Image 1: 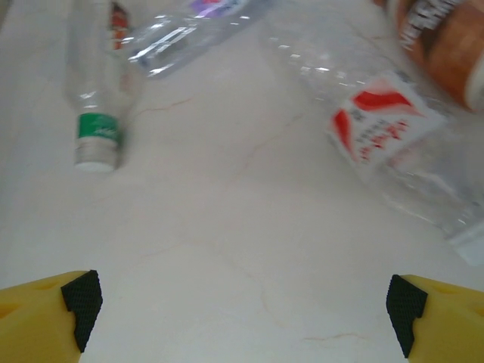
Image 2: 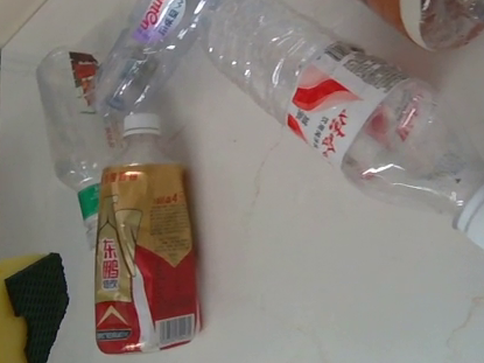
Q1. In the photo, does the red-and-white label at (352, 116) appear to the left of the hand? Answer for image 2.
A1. no

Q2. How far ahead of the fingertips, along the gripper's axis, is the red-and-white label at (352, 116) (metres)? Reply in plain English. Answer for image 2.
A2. Something like 0.125 m.

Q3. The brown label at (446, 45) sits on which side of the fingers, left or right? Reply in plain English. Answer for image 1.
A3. For the brown label at (446, 45), it's right.

